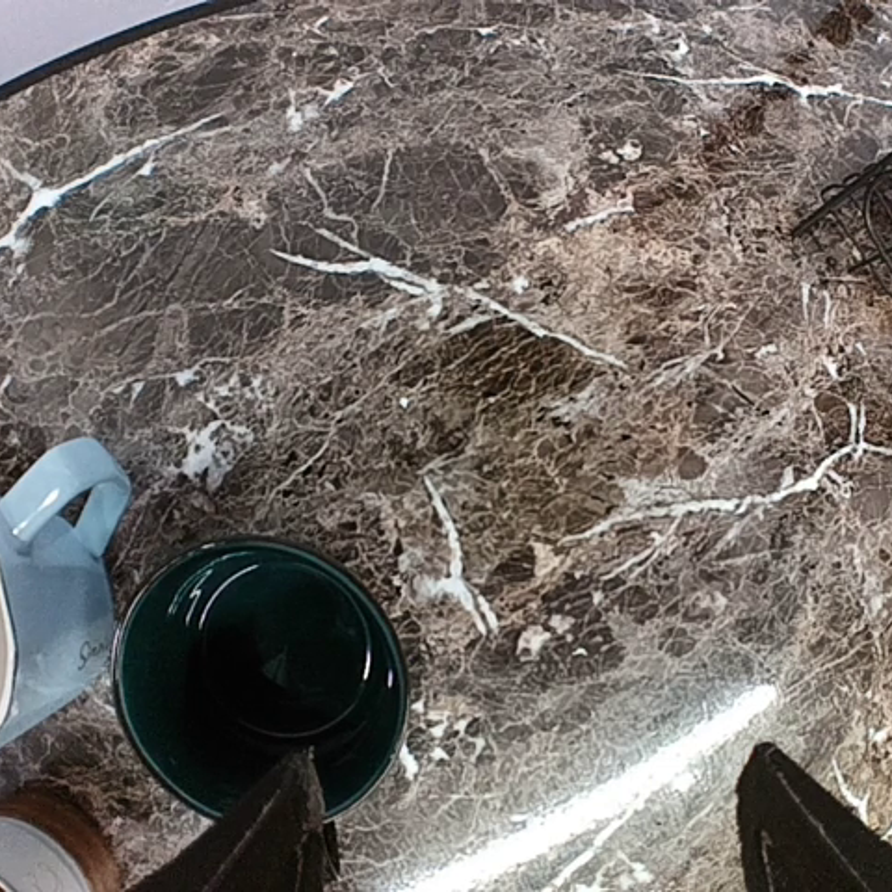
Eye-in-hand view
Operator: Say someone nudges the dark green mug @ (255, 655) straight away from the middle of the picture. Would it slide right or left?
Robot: left
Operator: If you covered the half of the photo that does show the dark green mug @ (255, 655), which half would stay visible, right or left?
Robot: right
